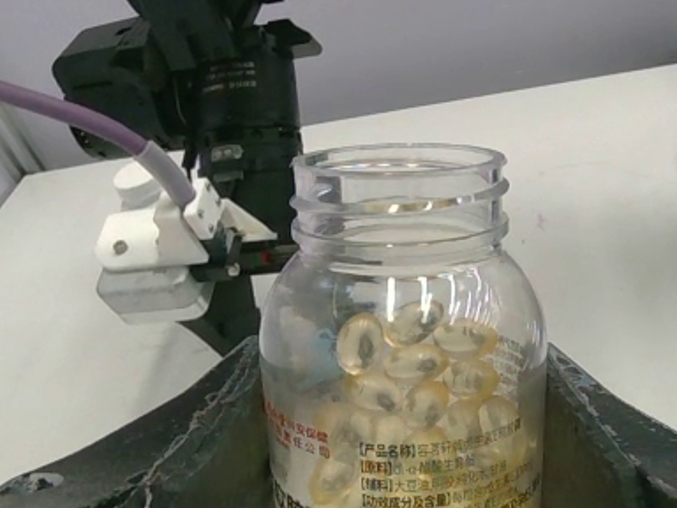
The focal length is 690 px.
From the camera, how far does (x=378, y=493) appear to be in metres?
0.105

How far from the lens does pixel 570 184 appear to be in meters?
0.523

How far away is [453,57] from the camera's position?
0.687m

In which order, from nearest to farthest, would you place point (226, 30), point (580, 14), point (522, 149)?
point (226, 30)
point (522, 149)
point (580, 14)

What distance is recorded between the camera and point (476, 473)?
0.105m

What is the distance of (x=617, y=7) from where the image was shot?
63.8 cm

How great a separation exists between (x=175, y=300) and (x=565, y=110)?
42.8 cm

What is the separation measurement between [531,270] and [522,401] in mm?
371

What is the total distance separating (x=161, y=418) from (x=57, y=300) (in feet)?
1.745

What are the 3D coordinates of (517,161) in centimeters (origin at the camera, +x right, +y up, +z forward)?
(14.8, 7.7, 56.3)

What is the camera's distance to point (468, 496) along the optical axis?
0.346ft

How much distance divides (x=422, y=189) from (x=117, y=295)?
23.3cm

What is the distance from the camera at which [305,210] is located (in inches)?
4.27

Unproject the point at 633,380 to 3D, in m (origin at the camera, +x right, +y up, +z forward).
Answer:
(0.168, -0.072, 0.376)

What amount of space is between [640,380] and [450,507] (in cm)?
31.2

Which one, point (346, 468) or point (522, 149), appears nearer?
point (346, 468)

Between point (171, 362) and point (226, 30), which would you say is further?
point (171, 362)

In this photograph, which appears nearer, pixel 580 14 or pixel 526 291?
pixel 526 291

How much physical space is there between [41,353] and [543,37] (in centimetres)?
52.6

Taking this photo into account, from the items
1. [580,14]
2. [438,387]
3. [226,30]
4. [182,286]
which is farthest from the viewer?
[580,14]

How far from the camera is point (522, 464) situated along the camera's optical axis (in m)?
0.111

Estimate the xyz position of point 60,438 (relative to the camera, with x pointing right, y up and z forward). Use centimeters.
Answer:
(-18.2, -12.2, 47.0)

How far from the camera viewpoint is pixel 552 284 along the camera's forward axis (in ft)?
1.475
